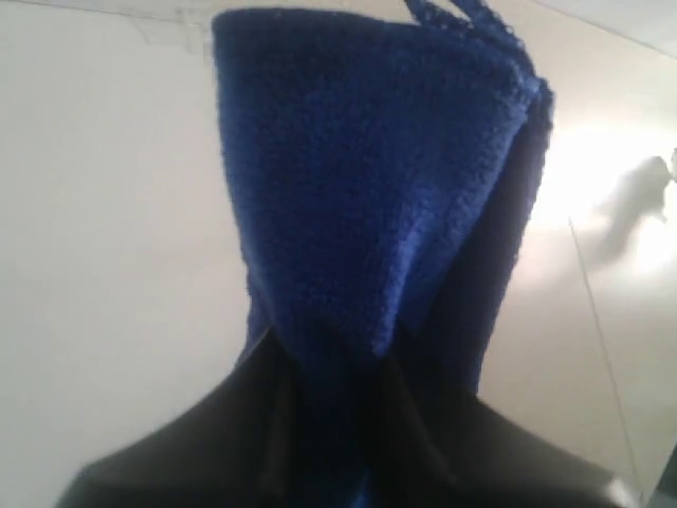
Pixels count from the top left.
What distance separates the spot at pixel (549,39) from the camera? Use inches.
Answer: 29.2 in from the camera.
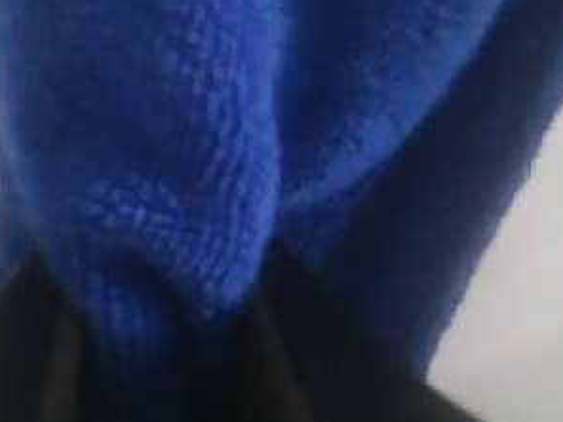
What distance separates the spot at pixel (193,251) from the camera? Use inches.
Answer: 4.0 in from the camera.
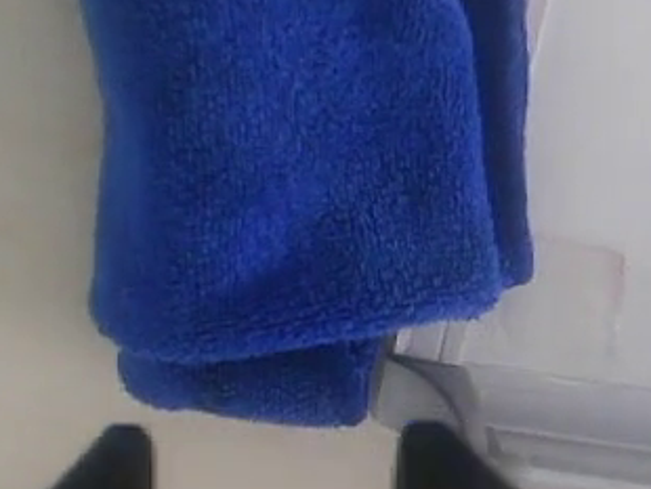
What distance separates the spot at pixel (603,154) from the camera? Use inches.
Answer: 8.1 in from the camera.
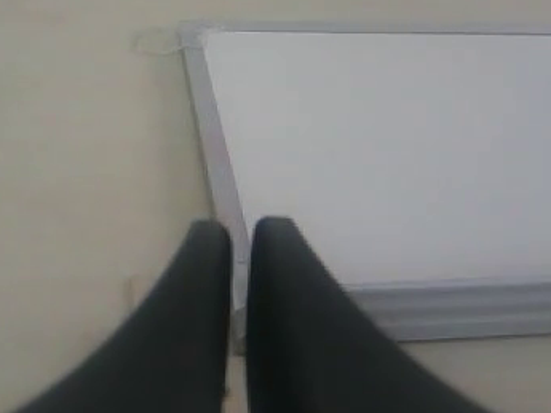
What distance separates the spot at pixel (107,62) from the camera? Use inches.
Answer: 21.0 in from the camera.
